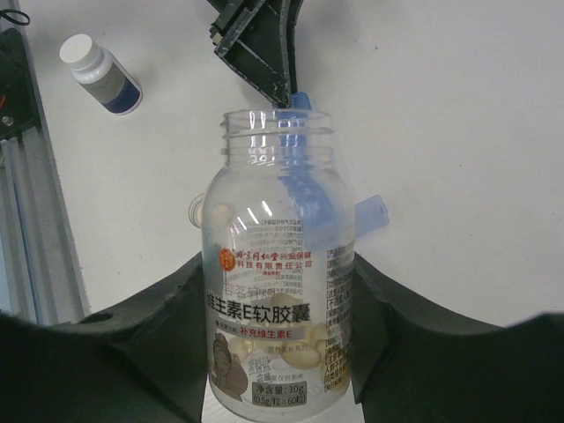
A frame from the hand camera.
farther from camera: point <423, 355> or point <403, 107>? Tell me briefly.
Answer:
Given point <423, 355> and point <403, 107>, the farther one from the lens is point <403, 107>.
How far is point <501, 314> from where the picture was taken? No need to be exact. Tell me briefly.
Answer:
In camera coordinates, point <501, 314> has a depth of 284 millimeters.
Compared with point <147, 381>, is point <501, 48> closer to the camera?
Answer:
No.
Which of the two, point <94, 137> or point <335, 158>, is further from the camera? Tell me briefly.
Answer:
Between point <335, 158> and point <94, 137>, the one that lies farther from the camera is point <94, 137>.
